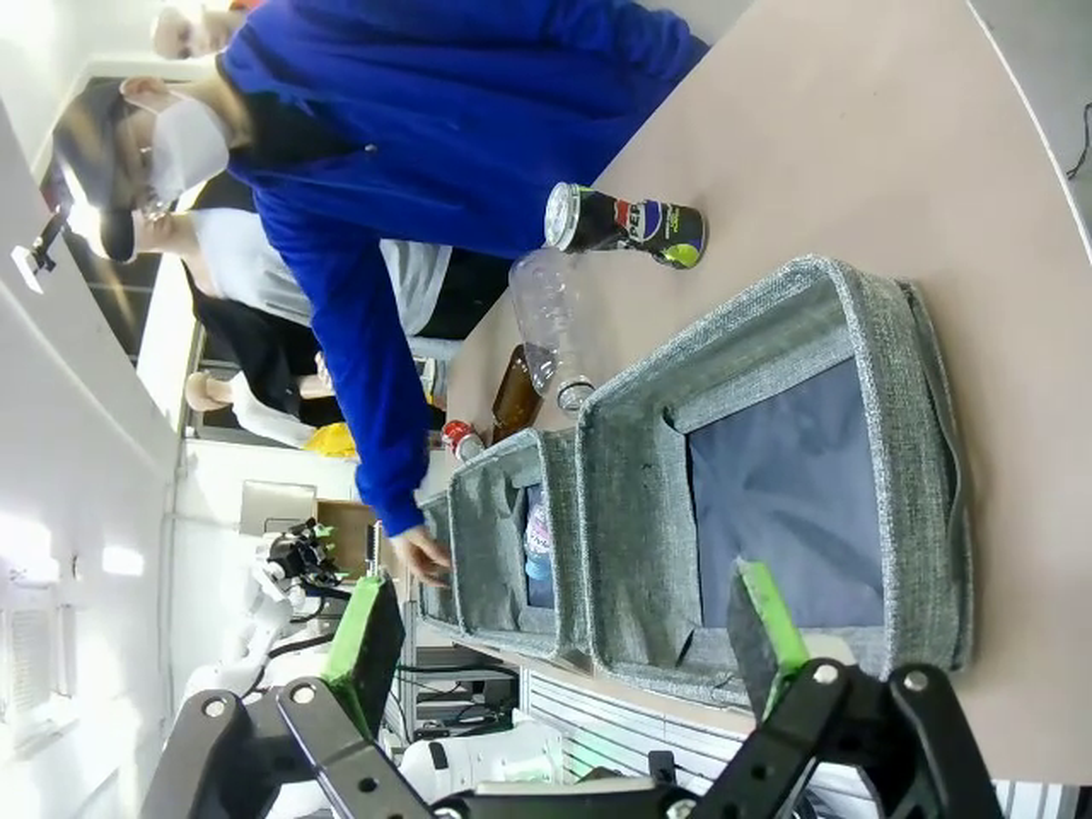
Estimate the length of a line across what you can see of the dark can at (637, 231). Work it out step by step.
Physical size ≈ 13.9 cm
Edge pixels: (546, 213), (706, 245)
Apparent size = √((706 - 546)² + (245 - 213)²) = 163 px
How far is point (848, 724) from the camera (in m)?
0.089
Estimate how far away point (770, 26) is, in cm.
42.4
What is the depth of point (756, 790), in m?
0.072
